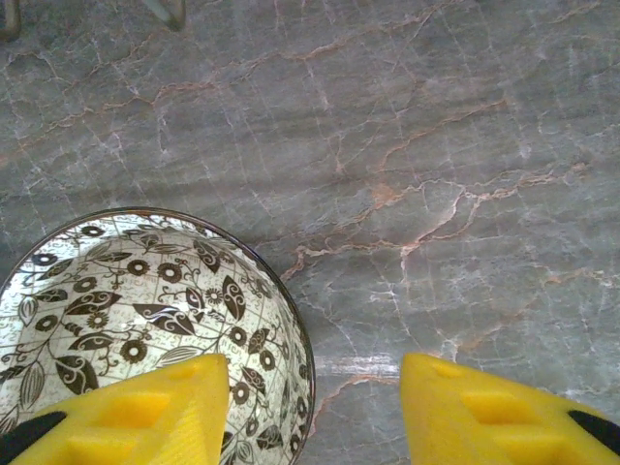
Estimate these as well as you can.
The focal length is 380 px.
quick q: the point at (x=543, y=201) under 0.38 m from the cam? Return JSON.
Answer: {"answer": true}
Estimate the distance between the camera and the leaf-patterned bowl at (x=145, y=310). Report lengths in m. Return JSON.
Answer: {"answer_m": 0.174}
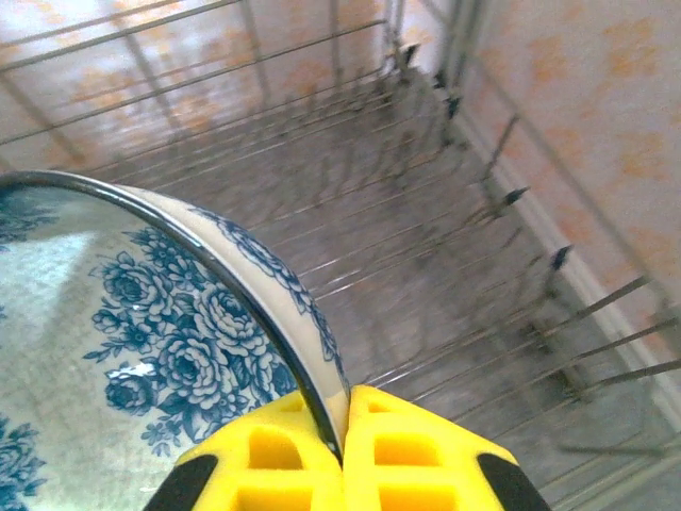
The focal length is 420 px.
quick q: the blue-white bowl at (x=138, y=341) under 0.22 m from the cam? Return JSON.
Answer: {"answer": true}
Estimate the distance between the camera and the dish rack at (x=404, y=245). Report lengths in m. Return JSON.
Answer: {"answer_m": 0.448}
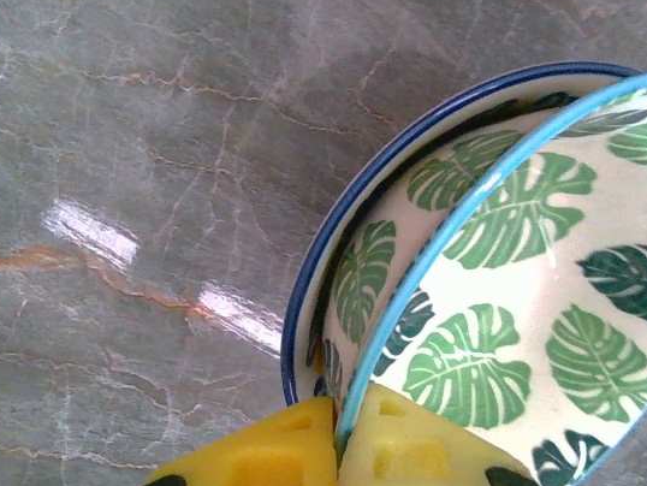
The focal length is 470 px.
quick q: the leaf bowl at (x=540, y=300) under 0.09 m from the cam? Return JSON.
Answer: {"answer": false}
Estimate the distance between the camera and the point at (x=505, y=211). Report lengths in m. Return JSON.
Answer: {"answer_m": 0.141}
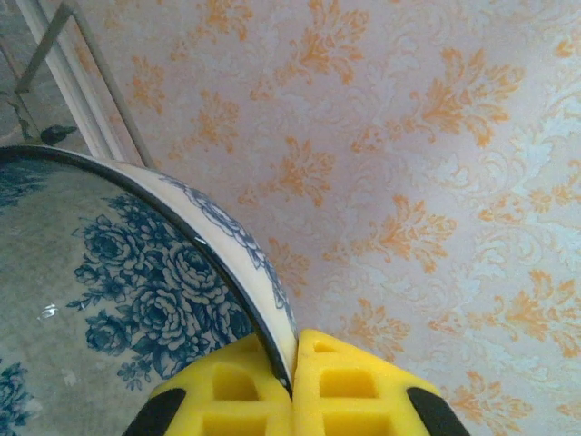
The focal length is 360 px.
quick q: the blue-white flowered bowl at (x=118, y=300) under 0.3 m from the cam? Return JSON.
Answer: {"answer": true}
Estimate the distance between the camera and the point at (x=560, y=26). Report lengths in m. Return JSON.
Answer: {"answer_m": 0.174}
